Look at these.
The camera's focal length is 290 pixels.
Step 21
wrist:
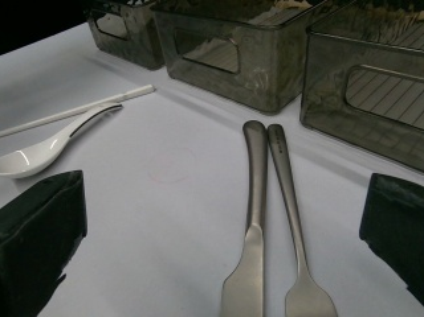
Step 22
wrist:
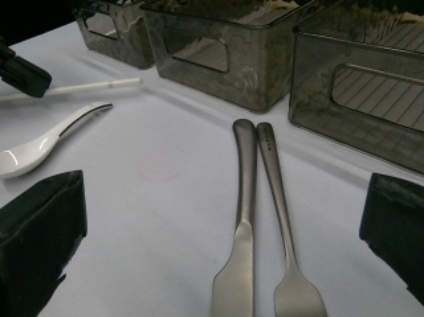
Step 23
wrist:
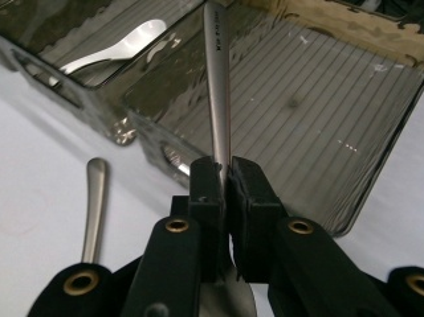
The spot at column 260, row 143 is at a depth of 25.5 centimeters.
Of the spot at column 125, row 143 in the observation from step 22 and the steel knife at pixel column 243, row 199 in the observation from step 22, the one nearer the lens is the steel knife at pixel column 243, row 199 in the observation from step 22.
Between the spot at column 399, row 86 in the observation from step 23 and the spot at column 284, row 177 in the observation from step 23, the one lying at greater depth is the spot at column 399, row 86 in the observation from step 23.
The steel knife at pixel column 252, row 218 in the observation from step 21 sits 17.9 centimeters from the camera.
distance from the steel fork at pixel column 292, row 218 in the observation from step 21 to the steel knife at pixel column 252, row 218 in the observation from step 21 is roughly 2.3 centimeters
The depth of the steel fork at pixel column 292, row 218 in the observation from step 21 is 17.4 centimeters.
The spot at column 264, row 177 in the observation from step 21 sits 20.1 centimeters from the camera.
